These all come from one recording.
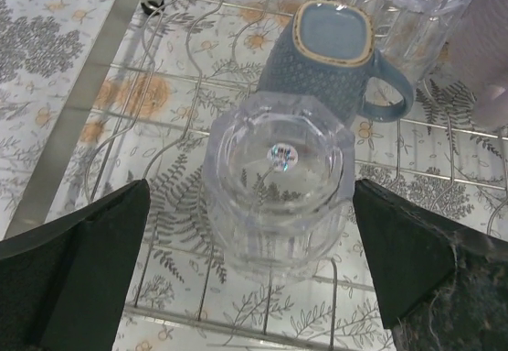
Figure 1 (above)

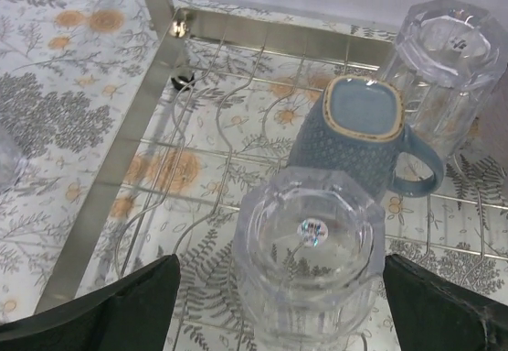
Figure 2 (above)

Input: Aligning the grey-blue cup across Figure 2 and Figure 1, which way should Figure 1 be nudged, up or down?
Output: down
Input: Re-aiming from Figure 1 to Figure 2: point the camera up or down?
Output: up
